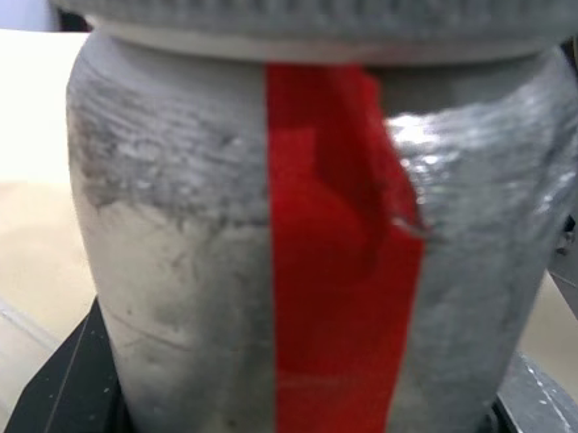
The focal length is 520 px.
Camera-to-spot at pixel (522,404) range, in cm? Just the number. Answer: 6.4
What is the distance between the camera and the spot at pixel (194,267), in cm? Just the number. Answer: 5.2
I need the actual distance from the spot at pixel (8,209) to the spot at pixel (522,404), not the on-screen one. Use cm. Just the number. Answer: 33.9
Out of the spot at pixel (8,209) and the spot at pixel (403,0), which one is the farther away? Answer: spot at pixel (8,209)
